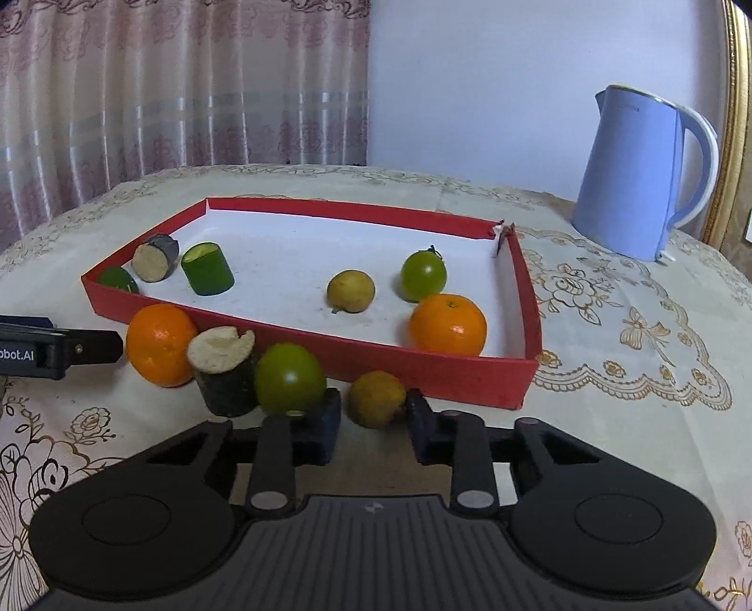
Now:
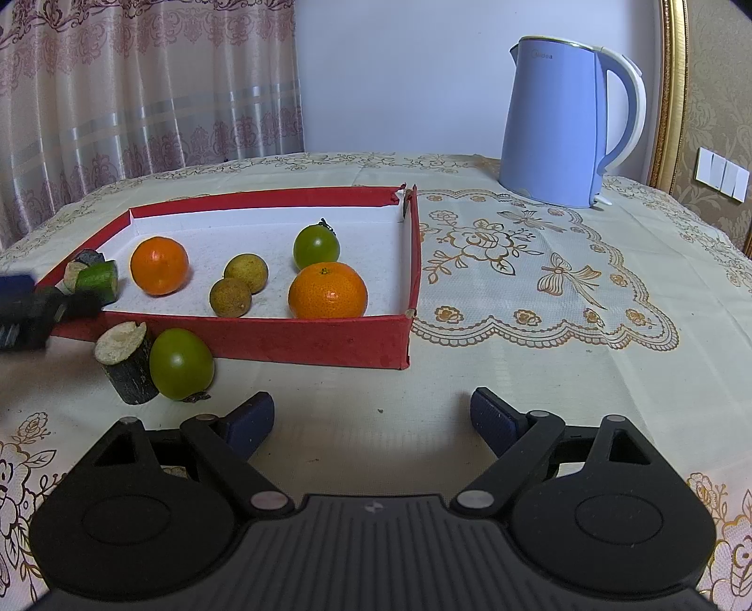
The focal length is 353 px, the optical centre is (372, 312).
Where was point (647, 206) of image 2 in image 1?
[703, 263]
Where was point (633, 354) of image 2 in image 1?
[697, 411]
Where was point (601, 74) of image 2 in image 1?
[680, 132]
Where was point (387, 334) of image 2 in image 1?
[512, 376]
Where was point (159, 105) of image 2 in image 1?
[228, 96]
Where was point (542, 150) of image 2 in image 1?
[620, 200]
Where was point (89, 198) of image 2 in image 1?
[149, 179]
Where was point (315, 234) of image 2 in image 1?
[425, 261]
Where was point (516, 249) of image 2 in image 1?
[599, 299]
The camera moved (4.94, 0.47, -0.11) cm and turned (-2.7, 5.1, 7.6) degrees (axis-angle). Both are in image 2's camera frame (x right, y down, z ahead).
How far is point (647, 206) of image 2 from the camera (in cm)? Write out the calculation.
Same point in image 1: (703, 263)
Lens distortion: too large to triangulate
Depth by eye: about 44.2 cm
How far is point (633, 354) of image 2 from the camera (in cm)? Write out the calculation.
Same point in image 1: (697, 411)
Lens distortion: too large to triangulate
Depth by eye: about 17.7 cm
